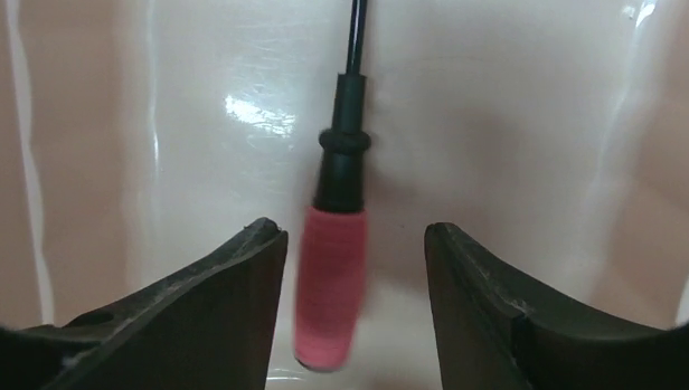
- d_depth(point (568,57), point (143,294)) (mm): 52
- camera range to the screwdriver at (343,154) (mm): 153
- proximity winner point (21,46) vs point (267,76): point (21,46)
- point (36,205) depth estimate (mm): 137
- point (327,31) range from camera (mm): 146
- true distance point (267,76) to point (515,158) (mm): 83
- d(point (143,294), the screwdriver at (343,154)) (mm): 79
